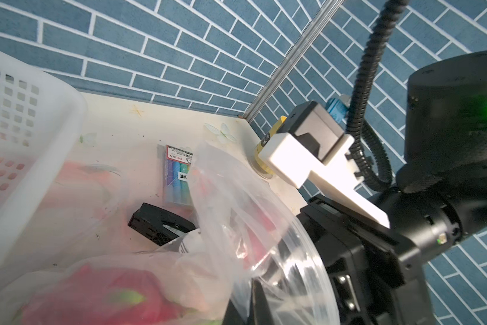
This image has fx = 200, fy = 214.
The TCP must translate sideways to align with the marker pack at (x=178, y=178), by 5.1in left.
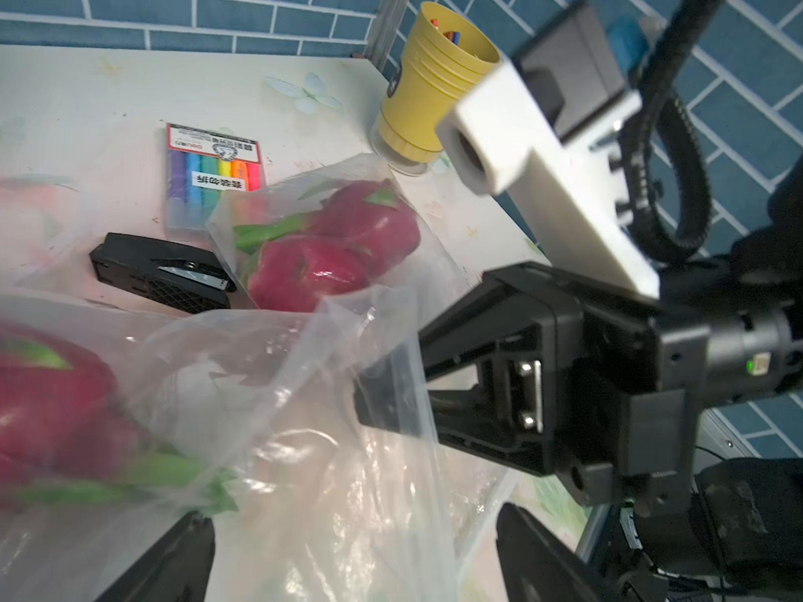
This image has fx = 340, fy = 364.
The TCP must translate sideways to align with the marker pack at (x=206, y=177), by 5.7in left.
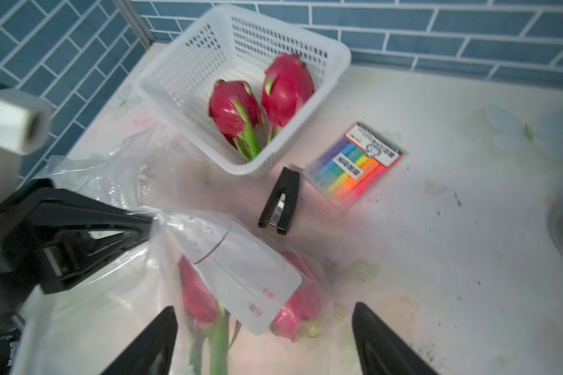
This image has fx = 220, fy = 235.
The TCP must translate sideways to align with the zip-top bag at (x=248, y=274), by 0.4in left.
